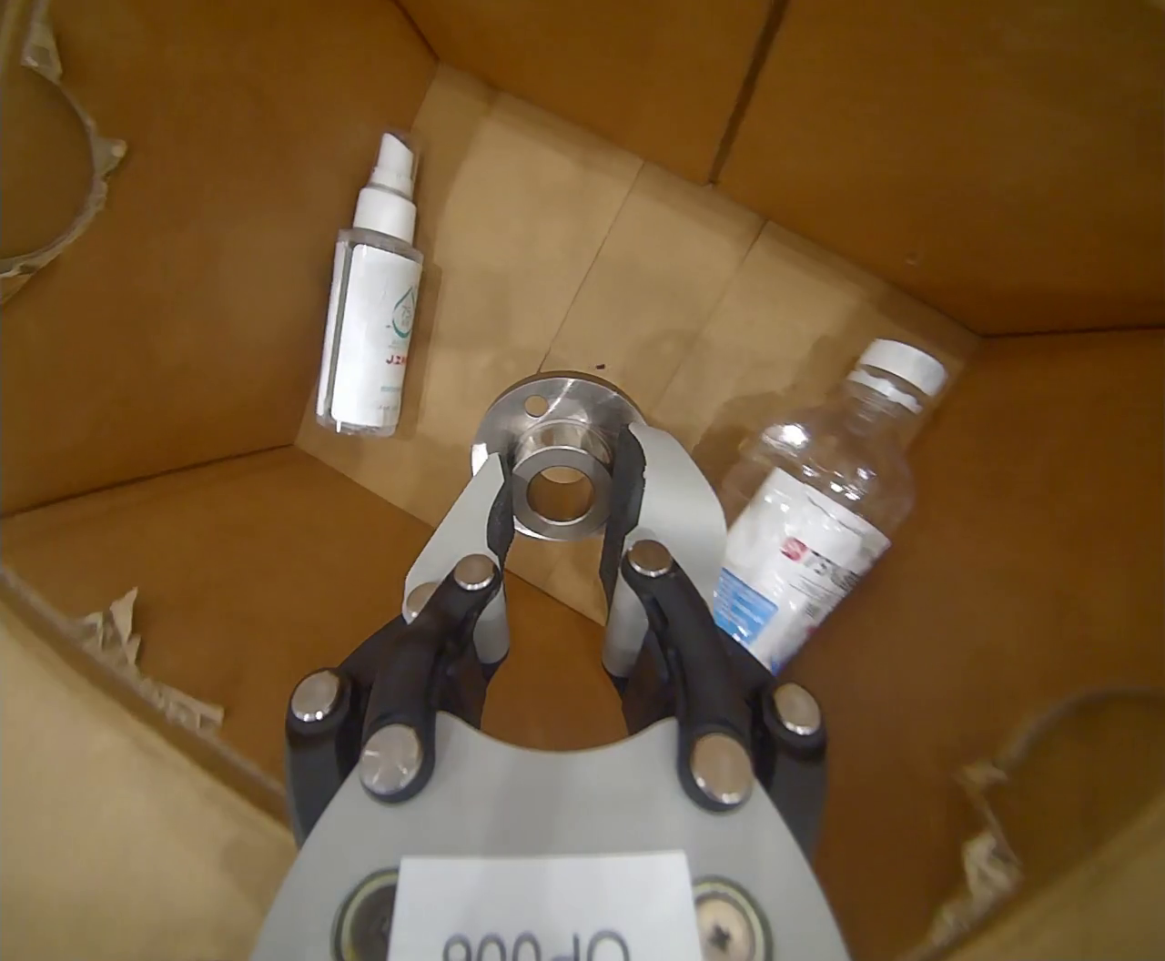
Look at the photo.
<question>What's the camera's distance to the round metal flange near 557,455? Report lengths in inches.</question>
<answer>5.1</answer>
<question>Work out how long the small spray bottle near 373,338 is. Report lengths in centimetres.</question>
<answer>13.9</answer>
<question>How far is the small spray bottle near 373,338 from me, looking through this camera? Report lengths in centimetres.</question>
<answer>20.1</answer>
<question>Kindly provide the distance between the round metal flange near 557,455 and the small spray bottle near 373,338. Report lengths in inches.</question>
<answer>4.9</answer>
